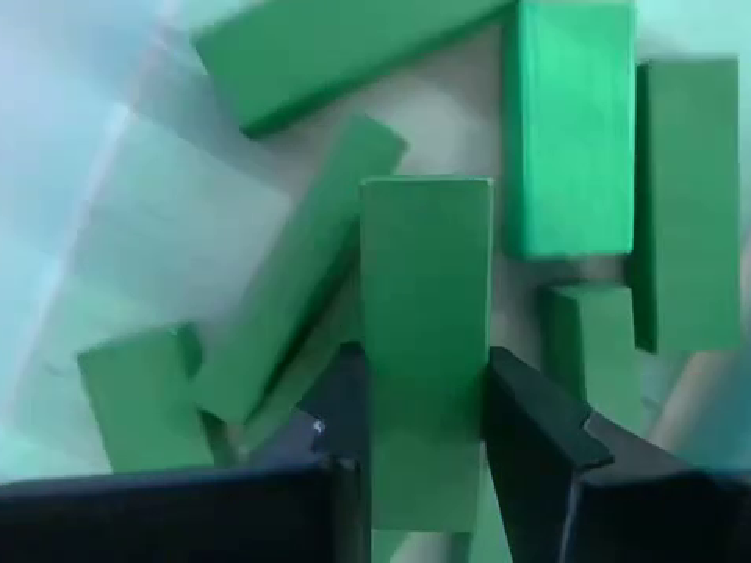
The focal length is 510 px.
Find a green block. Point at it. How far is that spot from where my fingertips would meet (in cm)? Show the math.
Where the fingertips would meet: pixel (447, 369), depth ≈ 10.9 cm
Green block: pixel (568, 38), depth ≈ 12.5 cm
Forward = object depth − fingertip depth = 12.5 − 10.9 = 1.6 cm
Right of the fingertips ≈ 3.1 cm
Down from the fingertips ≈ -7.9 cm
Straight-line distance = √(forward² + right² + down²) = √(1.6² + 3.1² + (-7.9)²) = 8.6 cm
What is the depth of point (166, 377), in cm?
12.4
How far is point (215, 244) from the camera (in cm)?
13.7
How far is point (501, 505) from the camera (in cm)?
8.7
